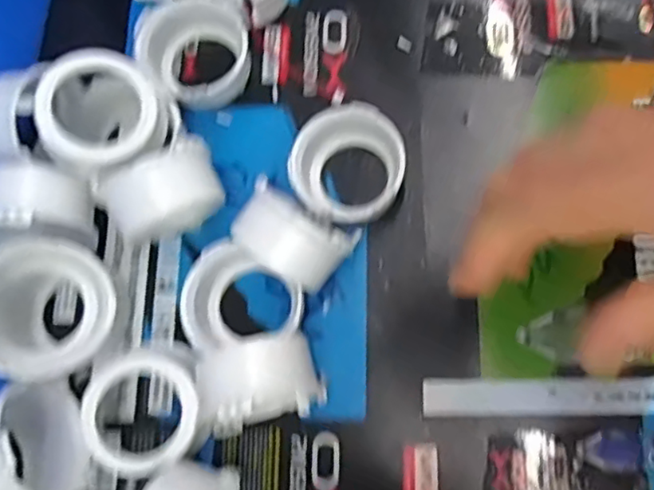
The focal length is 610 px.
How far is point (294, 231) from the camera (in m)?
0.266
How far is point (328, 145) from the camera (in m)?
0.288
